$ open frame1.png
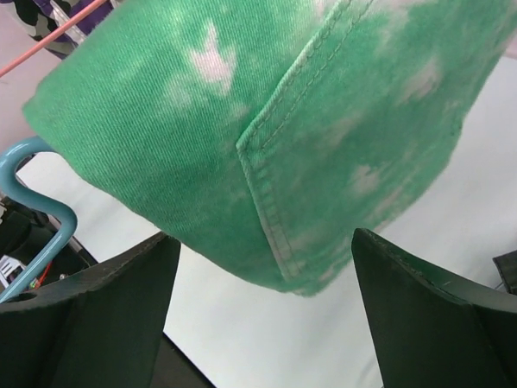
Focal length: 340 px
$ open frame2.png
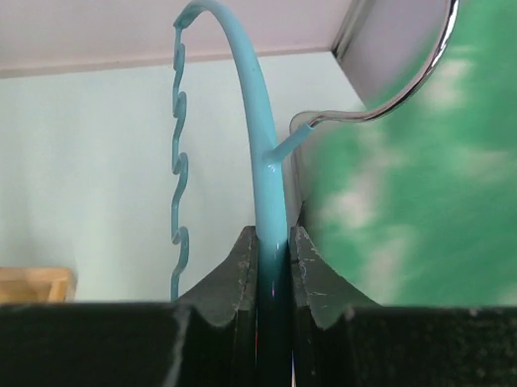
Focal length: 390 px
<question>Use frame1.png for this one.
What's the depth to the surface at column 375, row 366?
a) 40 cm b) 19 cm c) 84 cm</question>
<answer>a</answer>
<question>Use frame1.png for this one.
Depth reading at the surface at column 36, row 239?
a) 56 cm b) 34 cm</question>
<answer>a</answer>
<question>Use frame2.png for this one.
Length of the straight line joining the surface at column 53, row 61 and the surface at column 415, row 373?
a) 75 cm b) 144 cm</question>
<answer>a</answer>
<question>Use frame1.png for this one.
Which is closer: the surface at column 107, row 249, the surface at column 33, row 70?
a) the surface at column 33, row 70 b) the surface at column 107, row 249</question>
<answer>b</answer>
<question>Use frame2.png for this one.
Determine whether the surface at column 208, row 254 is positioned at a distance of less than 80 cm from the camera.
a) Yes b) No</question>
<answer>a</answer>
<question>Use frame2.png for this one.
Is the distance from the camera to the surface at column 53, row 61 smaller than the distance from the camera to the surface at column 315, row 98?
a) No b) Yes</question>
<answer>b</answer>
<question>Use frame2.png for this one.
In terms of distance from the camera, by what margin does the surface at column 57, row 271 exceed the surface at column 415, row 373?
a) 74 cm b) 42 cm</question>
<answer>b</answer>
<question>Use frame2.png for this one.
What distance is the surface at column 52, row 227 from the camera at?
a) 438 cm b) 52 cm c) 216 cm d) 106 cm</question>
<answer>b</answer>
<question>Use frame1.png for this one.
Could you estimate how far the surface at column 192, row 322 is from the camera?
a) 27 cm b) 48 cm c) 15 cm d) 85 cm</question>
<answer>b</answer>
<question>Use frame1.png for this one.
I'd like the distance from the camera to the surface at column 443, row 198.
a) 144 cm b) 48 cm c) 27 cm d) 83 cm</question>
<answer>b</answer>
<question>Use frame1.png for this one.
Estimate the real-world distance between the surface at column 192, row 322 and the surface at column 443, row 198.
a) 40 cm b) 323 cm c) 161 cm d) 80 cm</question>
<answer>a</answer>
